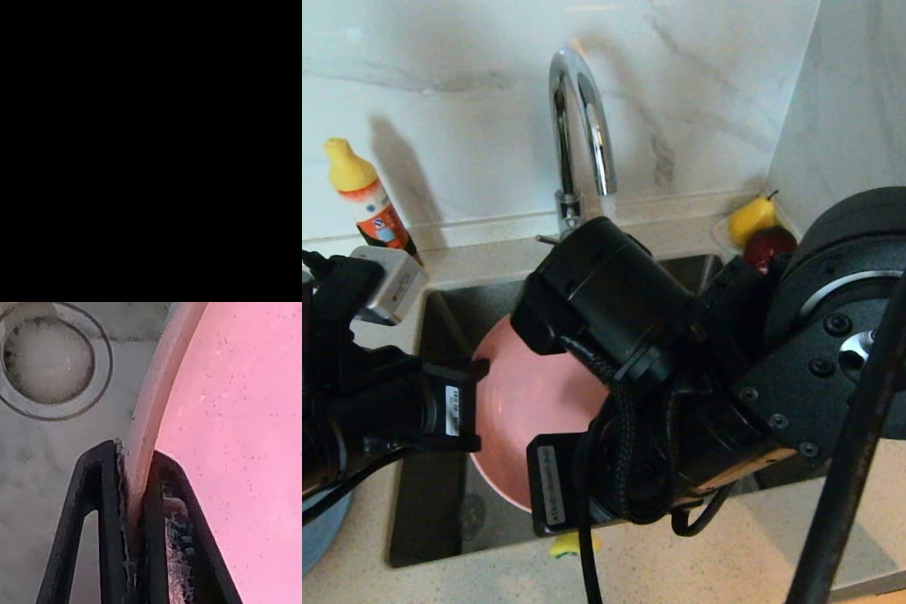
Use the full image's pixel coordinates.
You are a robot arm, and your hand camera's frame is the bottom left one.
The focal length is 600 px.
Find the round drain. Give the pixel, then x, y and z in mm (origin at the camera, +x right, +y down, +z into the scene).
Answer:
[49, 360], at (-95, -85, 547)

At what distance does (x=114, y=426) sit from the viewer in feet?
1.797

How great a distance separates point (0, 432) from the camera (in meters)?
0.514

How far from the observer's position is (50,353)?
0.549 meters

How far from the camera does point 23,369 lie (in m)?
0.537
